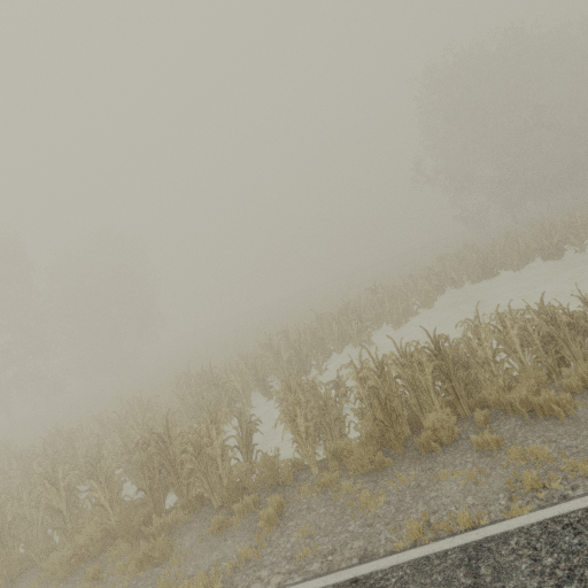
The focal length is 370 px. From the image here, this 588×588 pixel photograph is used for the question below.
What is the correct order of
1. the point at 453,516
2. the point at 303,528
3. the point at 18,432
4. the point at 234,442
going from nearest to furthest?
the point at 453,516 < the point at 303,528 < the point at 234,442 < the point at 18,432

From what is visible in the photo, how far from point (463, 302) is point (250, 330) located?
21001 millimetres

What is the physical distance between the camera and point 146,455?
8.62 m

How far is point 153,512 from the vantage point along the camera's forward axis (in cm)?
868

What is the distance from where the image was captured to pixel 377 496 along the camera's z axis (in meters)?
6.27

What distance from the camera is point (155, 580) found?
6686 mm

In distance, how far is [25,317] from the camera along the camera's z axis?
3351cm

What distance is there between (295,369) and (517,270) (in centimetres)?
1286

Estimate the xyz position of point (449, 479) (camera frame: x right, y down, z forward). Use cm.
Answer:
(251, 294, 592)

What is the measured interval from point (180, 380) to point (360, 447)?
11.6 m

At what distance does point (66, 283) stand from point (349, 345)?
32508 millimetres

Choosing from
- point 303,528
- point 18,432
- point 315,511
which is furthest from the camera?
point 18,432

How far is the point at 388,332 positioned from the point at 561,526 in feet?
46.6

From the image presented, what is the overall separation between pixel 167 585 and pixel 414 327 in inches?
553

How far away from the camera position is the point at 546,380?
7046 mm

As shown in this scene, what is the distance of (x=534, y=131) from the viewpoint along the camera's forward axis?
2710 centimetres

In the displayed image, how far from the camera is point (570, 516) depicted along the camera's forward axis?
4253 millimetres

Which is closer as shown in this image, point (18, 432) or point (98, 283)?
point (18, 432)

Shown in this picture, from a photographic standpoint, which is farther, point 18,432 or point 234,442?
point 18,432
